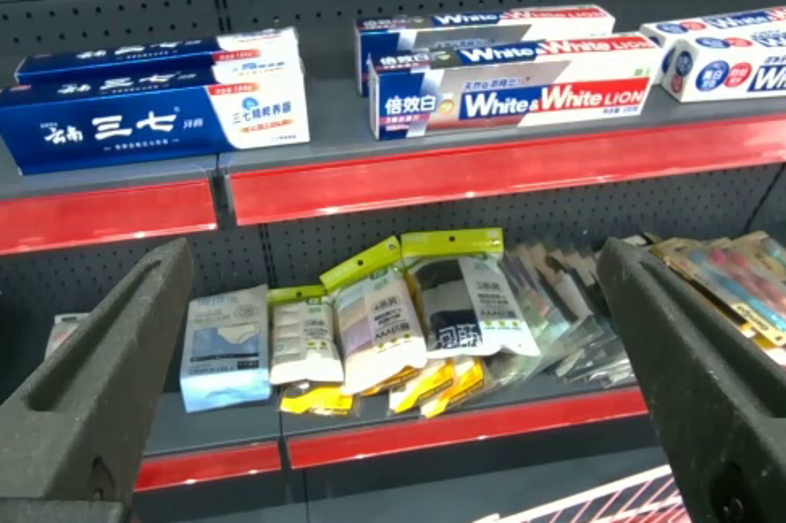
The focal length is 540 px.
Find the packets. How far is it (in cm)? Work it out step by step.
Pixel: (370, 323)
Opposite edges: (337, 325), (410, 306)
Size in pixels = √((410 - 337)² + (325 - 306)²) = 75 px
Physical size ≈ 11.6 cm
Depth = focal length · physical size / size in pixels = 540 · 11.6 / 75 = 83.5 cm
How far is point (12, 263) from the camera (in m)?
0.820
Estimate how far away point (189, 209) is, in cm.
40.2
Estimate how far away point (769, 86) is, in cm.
45.7
